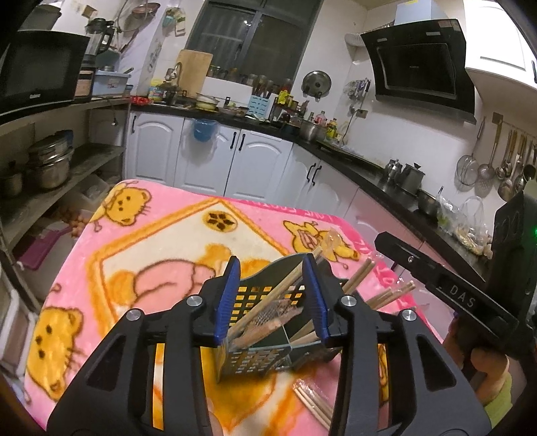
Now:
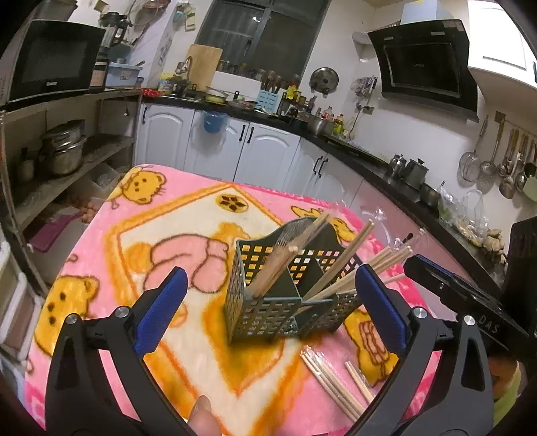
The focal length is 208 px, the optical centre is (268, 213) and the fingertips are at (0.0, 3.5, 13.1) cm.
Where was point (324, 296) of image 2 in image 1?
[317, 337]
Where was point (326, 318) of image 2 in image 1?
[320, 352]
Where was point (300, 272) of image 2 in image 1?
[295, 299]
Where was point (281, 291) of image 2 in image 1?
[268, 341]
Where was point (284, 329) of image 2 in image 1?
[275, 366]
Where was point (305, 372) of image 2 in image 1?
[298, 406]
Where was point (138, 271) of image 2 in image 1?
[121, 303]
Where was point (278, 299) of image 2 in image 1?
[265, 348]
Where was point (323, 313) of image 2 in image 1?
[316, 351]
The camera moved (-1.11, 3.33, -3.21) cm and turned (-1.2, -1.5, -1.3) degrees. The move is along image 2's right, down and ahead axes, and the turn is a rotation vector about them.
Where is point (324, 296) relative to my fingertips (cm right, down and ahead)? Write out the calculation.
Same point in image 1: (317, 337)
Lens distortion: too large to triangulate
Depth by eye ~ 22.4 cm
Right of the camera ~ 6.7 cm
Down from the camera ~ 9.7 cm
From the fingertips = (right, down, depth) - fingertips = (6.7, 9.7, 22.4) - (0.0, 3.5, 13.1) = (6.7, 6.2, 9.3) cm
Would closing now pinch that exact spot? no
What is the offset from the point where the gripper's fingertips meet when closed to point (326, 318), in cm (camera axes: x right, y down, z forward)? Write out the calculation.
Same point in image 1: (320, 352)
Lens distortion: too large to triangulate
Depth by eye ~ 25.2 cm
Right of the camera ~ 8.1 cm
Down from the camera ~ 14.4 cm
From the fingertips = (right, down, depth) - fingertips = (8.1, 14.4, 25.2) - (0.0, 3.5, 13.1) = (8.1, 10.9, 12.1) cm
Would closing now pinch that exact spot? no
